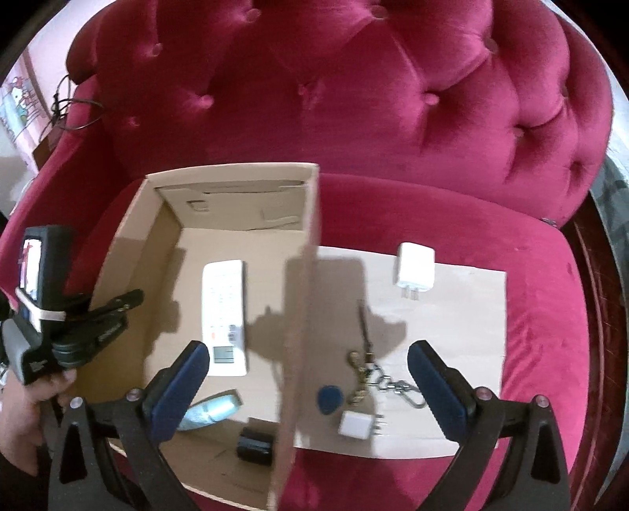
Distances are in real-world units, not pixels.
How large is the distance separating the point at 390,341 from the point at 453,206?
249mm

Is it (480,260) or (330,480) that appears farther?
(480,260)

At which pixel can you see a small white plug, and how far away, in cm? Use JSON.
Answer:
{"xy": [356, 427], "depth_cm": 20.1}

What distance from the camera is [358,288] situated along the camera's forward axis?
286 mm

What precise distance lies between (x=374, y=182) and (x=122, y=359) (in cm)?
44.4

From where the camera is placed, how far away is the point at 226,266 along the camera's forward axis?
277 mm

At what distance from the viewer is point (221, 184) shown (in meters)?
0.247

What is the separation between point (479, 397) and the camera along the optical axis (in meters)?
0.061

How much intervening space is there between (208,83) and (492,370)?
588 mm

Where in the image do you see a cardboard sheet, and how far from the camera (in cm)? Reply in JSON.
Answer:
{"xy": [464, 315], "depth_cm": 25.8}

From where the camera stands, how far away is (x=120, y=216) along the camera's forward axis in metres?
0.379

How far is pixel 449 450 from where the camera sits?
0.192m

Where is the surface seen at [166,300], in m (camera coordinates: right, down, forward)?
(-0.196, 0.039, 0.289)

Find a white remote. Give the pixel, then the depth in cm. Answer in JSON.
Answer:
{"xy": [224, 315], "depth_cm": 25.6}

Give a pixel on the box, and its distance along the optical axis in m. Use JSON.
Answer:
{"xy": [130, 244], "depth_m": 0.221}

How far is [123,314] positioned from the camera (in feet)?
0.566

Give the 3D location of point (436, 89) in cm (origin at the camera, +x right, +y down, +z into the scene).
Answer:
(18.4, -26.7, 24.1)

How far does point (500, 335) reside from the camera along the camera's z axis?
0.240 meters

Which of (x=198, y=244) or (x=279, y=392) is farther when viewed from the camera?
(x=198, y=244)

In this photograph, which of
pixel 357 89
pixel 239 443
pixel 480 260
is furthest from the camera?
pixel 480 260

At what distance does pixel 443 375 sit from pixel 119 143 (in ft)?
2.133

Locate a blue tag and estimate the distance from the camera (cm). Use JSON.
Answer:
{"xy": [330, 399], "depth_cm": 23.5}

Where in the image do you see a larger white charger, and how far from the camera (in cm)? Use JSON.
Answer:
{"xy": [415, 267], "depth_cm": 26.4}
